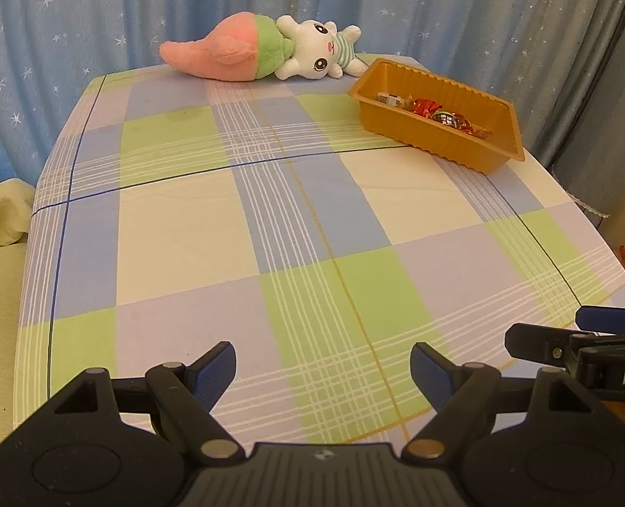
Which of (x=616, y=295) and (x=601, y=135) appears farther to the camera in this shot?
(x=601, y=135)

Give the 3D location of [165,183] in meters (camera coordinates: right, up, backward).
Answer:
(-0.186, 0.089, -0.413)

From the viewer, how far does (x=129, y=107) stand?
530mm

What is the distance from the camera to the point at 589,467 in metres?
0.041

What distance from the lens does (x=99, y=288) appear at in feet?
1.024

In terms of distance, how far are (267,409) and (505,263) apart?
32.0 centimetres

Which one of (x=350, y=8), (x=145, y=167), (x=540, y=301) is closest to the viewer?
(x=540, y=301)

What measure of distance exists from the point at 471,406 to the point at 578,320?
0.681ft

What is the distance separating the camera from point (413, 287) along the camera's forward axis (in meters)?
0.353

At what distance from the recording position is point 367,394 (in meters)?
0.278

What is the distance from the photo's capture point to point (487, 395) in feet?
0.251

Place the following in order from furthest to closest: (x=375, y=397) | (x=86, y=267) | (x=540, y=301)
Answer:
(x=540, y=301) > (x=86, y=267) > (x=375, y=397)

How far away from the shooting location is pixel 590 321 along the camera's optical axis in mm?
193

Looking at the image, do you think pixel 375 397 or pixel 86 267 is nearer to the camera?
pixel 375 397

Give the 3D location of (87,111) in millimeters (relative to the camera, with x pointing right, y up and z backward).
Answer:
(-415, 263, -518)

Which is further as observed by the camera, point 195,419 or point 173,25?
point 173,25

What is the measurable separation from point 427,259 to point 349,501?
0.354m

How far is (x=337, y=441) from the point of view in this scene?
0.824ft

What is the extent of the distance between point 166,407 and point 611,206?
1.735 meters

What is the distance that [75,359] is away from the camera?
0.864 feet

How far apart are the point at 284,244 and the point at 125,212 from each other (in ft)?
0.648

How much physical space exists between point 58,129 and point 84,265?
0.676 m

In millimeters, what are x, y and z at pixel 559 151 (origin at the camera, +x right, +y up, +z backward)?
(1083, 462, -1235)
